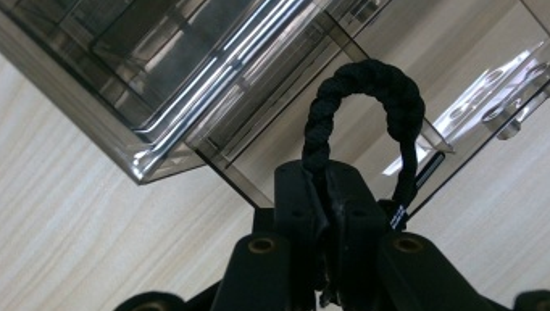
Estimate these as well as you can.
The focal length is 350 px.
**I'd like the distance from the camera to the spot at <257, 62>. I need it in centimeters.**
approximately 19.3 centimeters

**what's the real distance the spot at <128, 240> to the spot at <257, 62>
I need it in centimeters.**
approximately 12.6 centimeters

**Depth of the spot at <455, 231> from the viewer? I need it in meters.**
approximately 0.195 meters

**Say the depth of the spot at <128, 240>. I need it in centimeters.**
approximately 20.3 centimeters

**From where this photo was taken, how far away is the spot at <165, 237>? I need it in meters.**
approximately 0.202 meters

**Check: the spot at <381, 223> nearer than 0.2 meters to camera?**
yes

